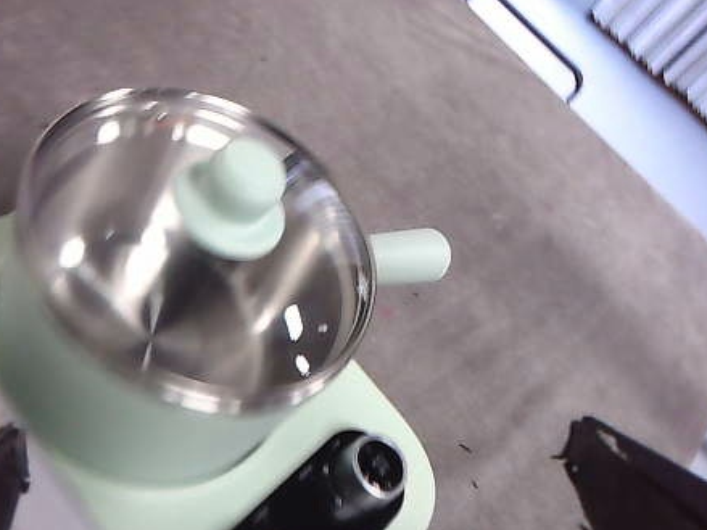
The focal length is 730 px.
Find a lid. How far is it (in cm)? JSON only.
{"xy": [192, 244], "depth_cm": 29.5}
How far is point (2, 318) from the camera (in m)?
0.311
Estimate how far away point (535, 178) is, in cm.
73.4
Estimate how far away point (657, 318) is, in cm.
68.9
